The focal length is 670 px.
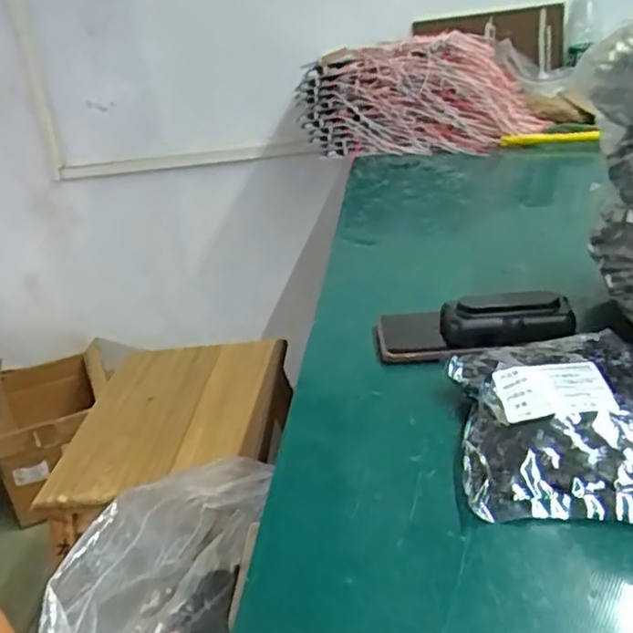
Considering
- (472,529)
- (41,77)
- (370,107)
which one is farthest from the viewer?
(41,77)

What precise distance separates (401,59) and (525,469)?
845 mm

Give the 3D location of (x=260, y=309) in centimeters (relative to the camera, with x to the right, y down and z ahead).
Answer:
(-13.5, -1.6, 160.1)

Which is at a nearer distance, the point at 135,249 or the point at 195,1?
the point at 195,1

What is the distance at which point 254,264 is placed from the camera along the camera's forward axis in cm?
154.7

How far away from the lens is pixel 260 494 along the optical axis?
0.713 meters

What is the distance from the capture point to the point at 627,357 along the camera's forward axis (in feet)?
1.535

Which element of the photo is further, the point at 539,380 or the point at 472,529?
the point at 539,380

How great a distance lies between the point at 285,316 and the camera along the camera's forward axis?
1.573 m

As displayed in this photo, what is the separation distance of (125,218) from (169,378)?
0.729m

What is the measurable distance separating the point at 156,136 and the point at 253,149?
0.255 metres

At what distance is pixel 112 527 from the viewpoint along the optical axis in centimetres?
55.3

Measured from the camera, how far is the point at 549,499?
390 millimetres

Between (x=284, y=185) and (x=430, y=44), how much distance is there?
1.314 ft

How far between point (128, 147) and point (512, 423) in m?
1.271

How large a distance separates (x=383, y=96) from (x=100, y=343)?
991 millimetres

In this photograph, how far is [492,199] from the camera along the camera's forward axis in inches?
37.84

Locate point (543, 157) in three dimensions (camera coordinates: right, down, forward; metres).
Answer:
(0.367, -0.258, 1.080)

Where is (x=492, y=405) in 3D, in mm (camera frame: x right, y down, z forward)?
(119, 60, 451)

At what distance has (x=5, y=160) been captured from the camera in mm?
1561

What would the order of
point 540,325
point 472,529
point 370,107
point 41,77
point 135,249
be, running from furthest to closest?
point 135,249 → point 41,77 → point 370,107 → point 540,325 → point 472,529

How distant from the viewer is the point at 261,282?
156.4 centimetres

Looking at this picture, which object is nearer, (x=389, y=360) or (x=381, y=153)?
(x=389, y=360)
